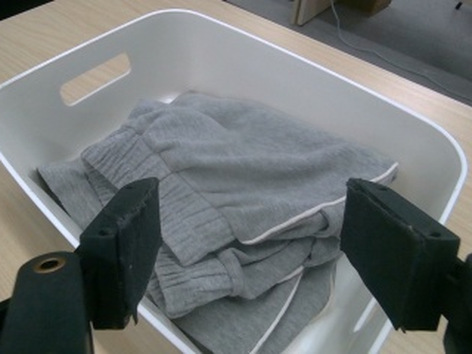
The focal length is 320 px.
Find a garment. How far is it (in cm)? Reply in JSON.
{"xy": [257, 168], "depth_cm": 23.1}
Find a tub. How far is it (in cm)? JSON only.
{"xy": [21, 96], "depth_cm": 23.5}
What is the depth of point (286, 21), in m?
1.821
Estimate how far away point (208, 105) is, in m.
0.308
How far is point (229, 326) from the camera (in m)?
0.199
